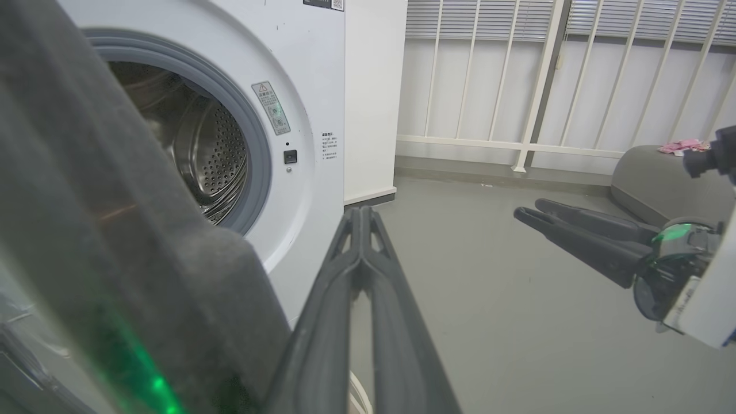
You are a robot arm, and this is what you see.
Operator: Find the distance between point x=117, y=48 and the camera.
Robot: Seen from the camera, point x=117, y=48 lies at a depth of 28.5cm.
